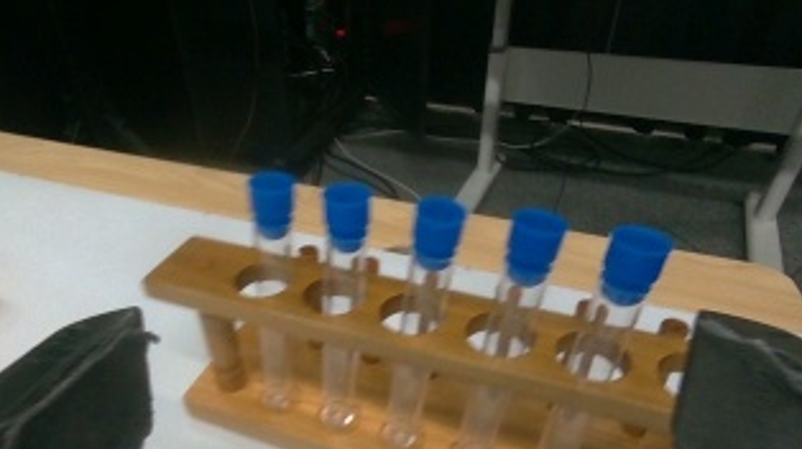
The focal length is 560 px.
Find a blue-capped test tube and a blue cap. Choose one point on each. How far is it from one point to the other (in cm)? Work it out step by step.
Blue-capped test tube: pixel (639, 248), depth ≈ 15.1 cm
Blue cap: pixel (537, 230), depth ≈ 15.9 cm
Gap in the image plane ≈ 2.6 cm
Depth gap = 15.9 - 15.1 = 0.8 cm
Total distance = sqrt(gap in the image plane^2 + depth gap^2) = sqrt(2.6^2 + 0.8^2) = 2.7 cm
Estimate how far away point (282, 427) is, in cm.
24.6
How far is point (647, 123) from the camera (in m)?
1.840
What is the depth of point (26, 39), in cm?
137.0
